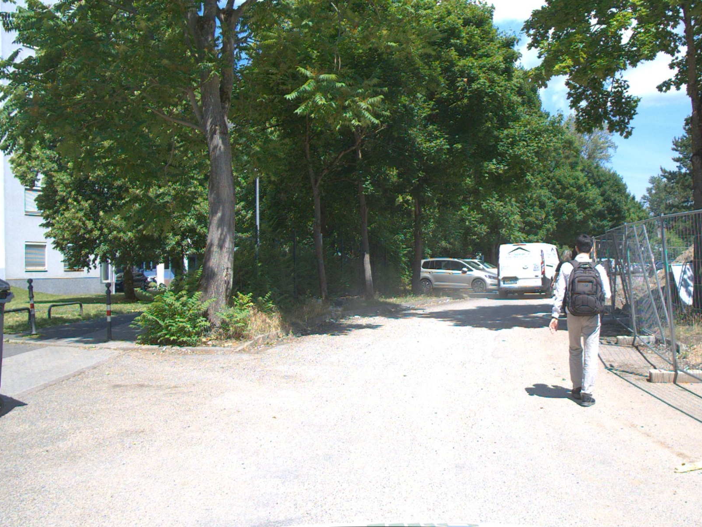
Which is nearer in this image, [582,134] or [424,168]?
[582,134]

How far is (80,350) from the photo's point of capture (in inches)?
490

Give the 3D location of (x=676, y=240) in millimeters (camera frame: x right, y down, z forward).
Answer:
(3979, -264, 8480)

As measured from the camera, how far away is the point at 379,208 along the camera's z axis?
28.2 metres

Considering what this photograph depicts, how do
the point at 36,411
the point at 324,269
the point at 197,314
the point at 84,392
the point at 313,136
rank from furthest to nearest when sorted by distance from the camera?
the point at 324,269
the point at 313,136
the point at 197,314
the point at 84,392
the point at 36,411

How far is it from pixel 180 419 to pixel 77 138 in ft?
26.7

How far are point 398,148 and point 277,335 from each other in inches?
416

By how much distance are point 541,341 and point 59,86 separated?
9.59 m

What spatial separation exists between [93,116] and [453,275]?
2288cm

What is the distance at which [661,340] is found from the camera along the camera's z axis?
11.8 m

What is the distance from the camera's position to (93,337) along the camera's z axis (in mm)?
14458

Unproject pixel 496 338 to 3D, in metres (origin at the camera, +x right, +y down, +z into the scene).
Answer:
(2.79, 1.37, 13.43)

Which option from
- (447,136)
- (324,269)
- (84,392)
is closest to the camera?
(84,392)

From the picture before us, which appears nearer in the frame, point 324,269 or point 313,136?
point 313,136

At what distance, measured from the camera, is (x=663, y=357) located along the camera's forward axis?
10.6 meters

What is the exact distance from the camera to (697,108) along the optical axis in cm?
1322

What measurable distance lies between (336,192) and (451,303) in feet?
17.2

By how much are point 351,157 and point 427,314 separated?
6582 mm

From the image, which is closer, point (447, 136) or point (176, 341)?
point (176, 341)

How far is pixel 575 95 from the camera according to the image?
54.1 ft

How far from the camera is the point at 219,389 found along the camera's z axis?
8781mm

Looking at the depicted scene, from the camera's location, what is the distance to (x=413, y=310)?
20.6 m

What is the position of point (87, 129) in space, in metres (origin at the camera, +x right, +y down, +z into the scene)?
(-5.12, -2.49, 14.07)
